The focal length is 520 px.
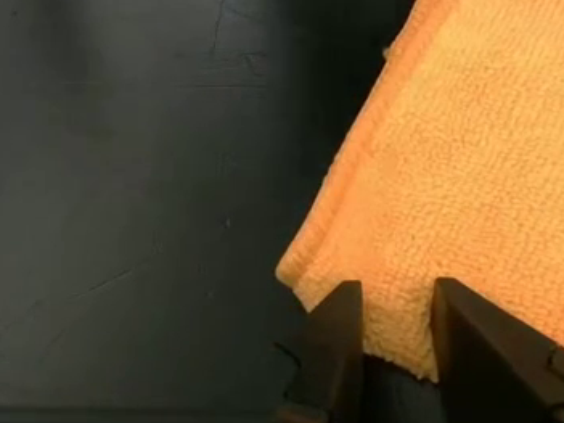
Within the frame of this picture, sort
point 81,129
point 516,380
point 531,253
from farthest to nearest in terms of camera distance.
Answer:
point 81,129 → point 531,253 → point 516,380

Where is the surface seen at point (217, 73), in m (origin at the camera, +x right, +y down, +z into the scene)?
(-0.017, -0.038, 0.145)

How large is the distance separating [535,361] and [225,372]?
6.1cm

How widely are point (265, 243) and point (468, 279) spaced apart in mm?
44

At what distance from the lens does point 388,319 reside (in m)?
0.103

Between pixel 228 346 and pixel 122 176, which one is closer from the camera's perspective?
pixel 228 346

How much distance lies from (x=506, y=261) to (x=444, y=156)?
1.10 inches

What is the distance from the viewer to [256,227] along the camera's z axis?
11.8 cm

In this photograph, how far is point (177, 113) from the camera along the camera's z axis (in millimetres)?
142

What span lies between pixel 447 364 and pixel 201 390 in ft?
0.157

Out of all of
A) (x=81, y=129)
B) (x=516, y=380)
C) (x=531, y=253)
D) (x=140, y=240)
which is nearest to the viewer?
(x=516, y=380)

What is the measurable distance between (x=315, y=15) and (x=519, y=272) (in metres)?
0.091

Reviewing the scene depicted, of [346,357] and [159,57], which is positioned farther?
[159,57]

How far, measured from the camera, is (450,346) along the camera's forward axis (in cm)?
8.8

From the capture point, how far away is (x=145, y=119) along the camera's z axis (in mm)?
144

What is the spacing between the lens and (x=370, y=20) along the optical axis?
0.141 meters

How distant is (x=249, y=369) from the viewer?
104mm

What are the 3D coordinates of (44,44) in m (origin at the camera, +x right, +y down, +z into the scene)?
(-0.074, -0.053, 0.173)

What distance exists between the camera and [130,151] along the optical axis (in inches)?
5.50

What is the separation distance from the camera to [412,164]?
0.116m

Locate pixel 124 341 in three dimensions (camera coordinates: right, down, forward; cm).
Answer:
(-3.3, 2.8, 11.4)

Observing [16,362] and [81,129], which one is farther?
[81,129]

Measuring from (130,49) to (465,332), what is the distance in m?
0.128
